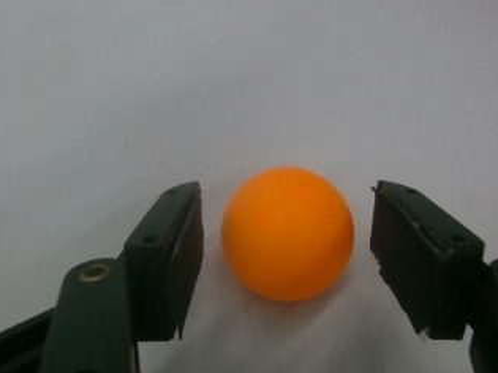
The small smooth orange plastic ball at column 288, row 229 — how wide is it in reality? Use centimeters. Answer: 3.7 cm.
Camera-to-small smooth orange plastic ball at column 288, row 229 range? Use centimeters. Answer: 9.1 cm.
